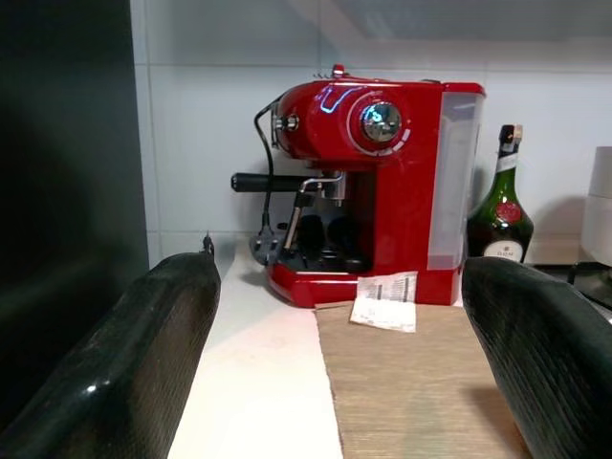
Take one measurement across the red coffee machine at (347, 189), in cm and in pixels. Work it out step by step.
True size ≈ 31.6 cm
Edges: (234, 174), (468, 206)
Size in pixels = √((468 − 234)² + (206 − 174)²) = 236 px
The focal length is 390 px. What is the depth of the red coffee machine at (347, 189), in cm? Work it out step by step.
Distance from the camera = focal length × true size / size in pixels = 390 × 31.6 / 236 = 52.2 cm
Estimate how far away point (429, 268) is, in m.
0.48
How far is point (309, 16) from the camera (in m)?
0.63
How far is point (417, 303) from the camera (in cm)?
48.8
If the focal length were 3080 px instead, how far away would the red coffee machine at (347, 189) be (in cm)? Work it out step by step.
Distance from the camera = focal length × true size / size in pixels = 3080 × 31.6 / 236 = 412.4 cm
